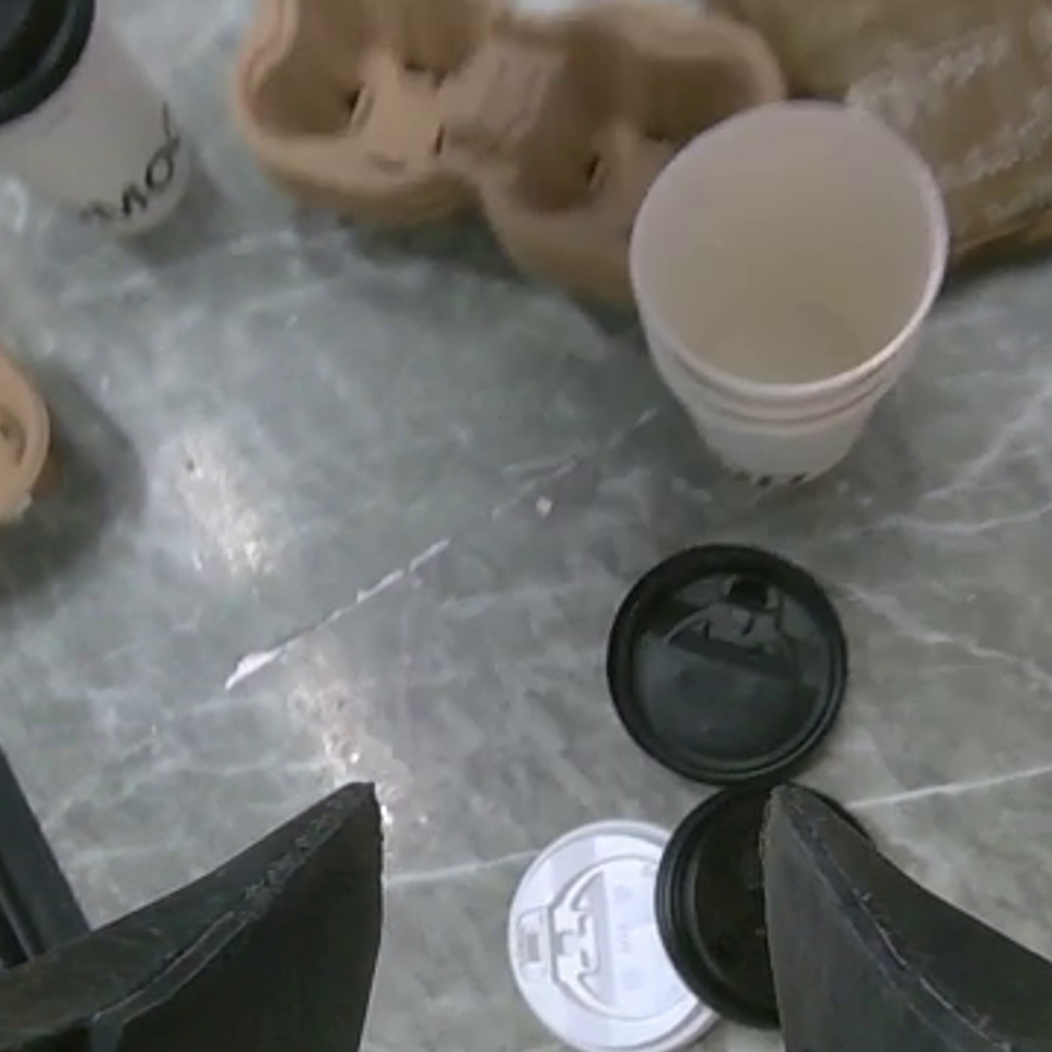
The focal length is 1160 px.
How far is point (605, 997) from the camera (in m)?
0.426
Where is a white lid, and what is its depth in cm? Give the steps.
Location: (596, 977)
Edge pixels: (515, 969), (657, 931)
Size in the image = sqrt((657 - 515)^2 + (969 - 931)^2) = 147 px
Actual size: about 5.6 cm
Depth = focal length * actual size / size in the image = 1160 * 5.6 / 147 = 44.2 cm
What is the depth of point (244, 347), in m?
0.505
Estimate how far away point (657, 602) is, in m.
0.456
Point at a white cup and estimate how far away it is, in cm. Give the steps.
Location: (789, 238)
Edge pixels: (654, 189), (906, 364)
Size in the image = sqrt((906 - 654)^2 + (364 - 189)^2) = 307 px
Actual size: about 9.0 cm
Depth = focal length * actual size / size in the image = 1160 * 9.0 / 307 = 34.0 cm
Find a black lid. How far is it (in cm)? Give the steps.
Location: (725, 660)
Edge pixels: (608, 665), (845, 665)
Size in the image = 845 - 608 = 237 px
Actual size: about 9.1 cm
Depth = focal length * actual size / size in the image = 1160 * 9.1 / 237 = 44.5 cm
